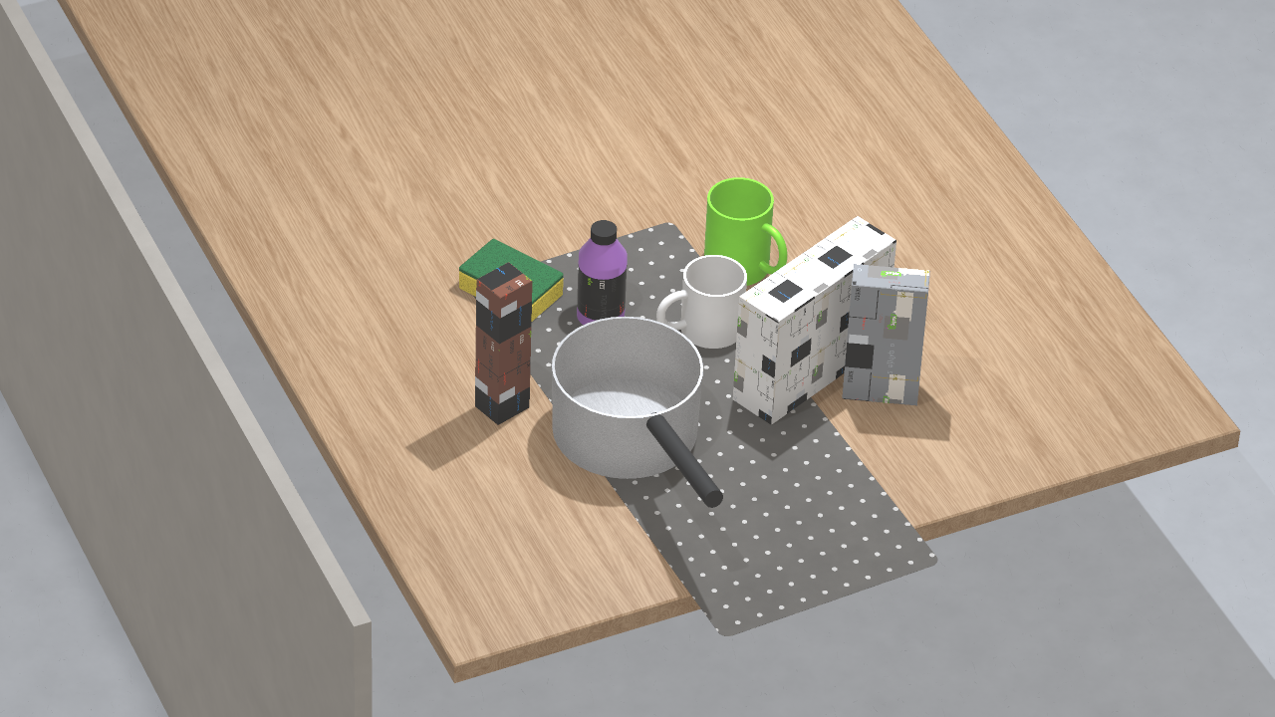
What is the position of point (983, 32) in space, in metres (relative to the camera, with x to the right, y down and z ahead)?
(0.513, -0.483, 6.861)

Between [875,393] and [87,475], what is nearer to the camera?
[875,393]

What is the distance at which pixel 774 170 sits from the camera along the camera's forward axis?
18.391 feet

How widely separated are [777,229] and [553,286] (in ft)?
0.996

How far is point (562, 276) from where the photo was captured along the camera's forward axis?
17.714 ft

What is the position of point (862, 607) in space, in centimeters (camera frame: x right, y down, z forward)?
(28.9, 32.1, 595.9)

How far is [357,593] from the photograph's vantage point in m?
5.949

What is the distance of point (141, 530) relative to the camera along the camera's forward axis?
18.521ft

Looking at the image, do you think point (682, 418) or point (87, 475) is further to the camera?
point (87, 475)

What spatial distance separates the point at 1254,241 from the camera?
21.410ft

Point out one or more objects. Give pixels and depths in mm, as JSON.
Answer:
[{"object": "box", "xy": [802, 321], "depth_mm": 5202}, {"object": "bottle", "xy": [602, 275], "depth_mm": 5322}]

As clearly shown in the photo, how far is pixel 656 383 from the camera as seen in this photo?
5.306 m

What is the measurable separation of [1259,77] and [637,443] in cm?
194.9

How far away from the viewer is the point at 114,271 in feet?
17.809

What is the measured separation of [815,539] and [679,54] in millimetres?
872

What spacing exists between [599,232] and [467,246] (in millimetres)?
237

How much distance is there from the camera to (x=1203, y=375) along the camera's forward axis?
248.50 inches
